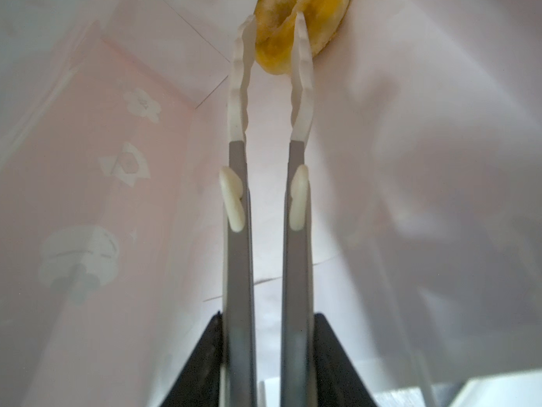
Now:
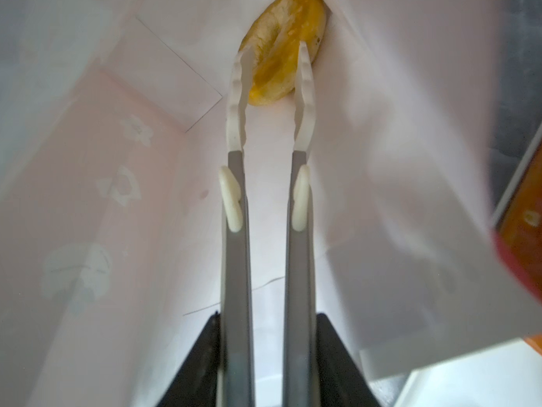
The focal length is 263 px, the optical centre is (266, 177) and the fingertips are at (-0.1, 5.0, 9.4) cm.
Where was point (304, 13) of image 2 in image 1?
out of view
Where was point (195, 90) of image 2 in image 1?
[206, 60]
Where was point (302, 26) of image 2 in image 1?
out of view
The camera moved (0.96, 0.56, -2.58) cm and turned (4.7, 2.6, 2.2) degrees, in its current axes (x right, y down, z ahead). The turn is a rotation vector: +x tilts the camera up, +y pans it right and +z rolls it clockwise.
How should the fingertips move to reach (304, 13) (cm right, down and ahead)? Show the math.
Match in image 1: out of view, so can't triangulate
Depth by eye ≈ 20.4 cm
Right of the camera ≈ 3.0 cm
Down from the camera ≈ -11.9 cm
From the fingertips = (right, down, depth) − fingertips = (3.0, -11.9, 20.4) − (-0.1, 5.0, 9.4) = (3.1, -16.9, 11.0) cm
Between the fingers? no
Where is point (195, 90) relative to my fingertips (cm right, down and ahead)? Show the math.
Match in image 1: (206, 60)
Lens distortion: small
Without the rotation = (206, 60) rotated by (-4.7, -2.6, -2.2) degrees = (191, 86)
Parallax in x = 191 − 195 = -4 px, too small to triangulate
Depth by eye ≈ 30.4 cm
Right of the camera ≈ -8.2 cm
Down from the camera ≈ -9.5 cm
From the fingertips = (right, down, depth) − fingertips = (-8.2, -9.5, 30.4) − (-0.1, 5.0, 9.4) = (-8.1, -14.5, 21.0) cm
Between the fingers? no
